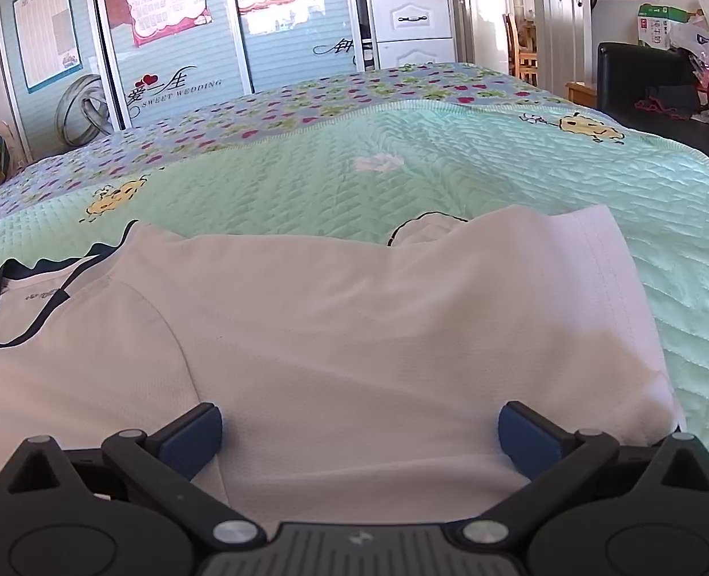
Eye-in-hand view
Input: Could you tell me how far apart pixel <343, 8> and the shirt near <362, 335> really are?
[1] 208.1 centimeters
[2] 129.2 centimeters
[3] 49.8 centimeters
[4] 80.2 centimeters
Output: 1
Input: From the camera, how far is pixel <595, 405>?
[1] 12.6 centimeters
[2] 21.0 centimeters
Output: 1
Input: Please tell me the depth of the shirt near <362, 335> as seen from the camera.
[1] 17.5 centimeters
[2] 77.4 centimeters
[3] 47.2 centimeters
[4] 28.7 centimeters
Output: 1
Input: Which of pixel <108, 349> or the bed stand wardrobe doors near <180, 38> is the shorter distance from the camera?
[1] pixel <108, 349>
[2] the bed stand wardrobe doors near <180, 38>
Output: 1
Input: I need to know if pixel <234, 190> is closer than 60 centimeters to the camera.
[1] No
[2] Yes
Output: 2
